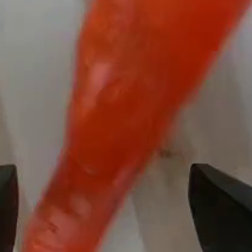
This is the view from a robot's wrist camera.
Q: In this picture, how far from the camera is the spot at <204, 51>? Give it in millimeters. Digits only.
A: 86
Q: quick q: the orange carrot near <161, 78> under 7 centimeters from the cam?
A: nope
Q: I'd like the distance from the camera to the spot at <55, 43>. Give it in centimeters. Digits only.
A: 12.0
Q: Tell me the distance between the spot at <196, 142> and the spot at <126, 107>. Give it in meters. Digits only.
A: 0.039
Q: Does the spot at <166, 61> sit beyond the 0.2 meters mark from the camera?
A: nope
